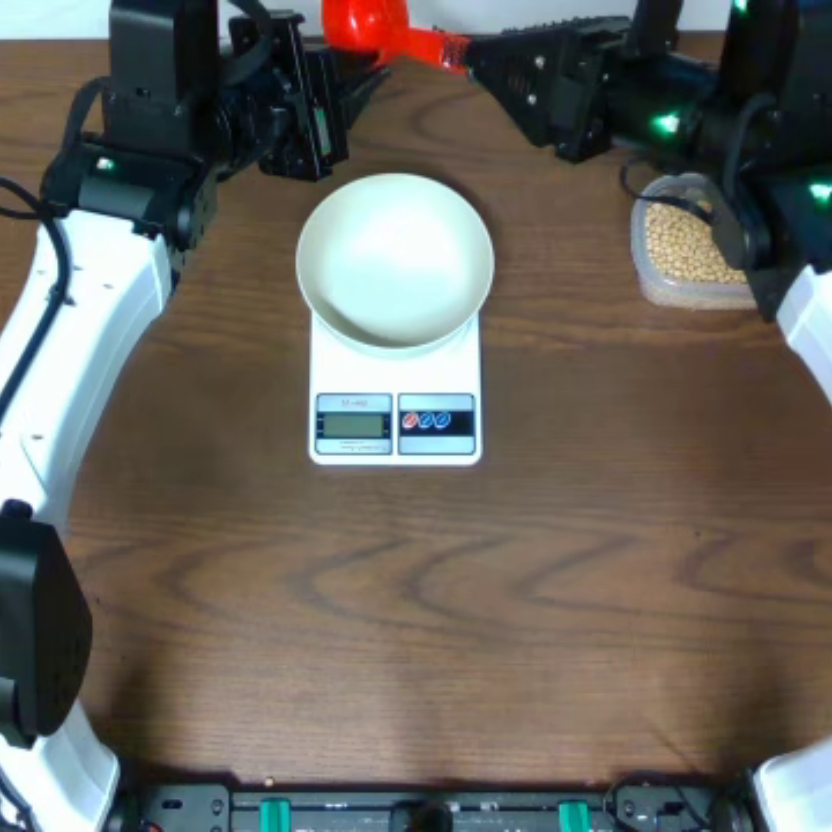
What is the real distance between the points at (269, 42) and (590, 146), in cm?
21.0
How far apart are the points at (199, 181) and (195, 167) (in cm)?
1.0
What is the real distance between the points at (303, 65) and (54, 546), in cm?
35.3
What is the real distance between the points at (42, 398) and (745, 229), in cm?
34.6
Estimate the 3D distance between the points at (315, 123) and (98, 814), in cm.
45.9
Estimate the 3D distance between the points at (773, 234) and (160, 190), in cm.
30.9
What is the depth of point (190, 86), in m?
0.590
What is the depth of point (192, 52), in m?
0.576
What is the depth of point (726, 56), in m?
0.537
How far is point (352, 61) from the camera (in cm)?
68.0
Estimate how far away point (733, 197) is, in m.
0.530
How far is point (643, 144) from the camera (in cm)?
60.0
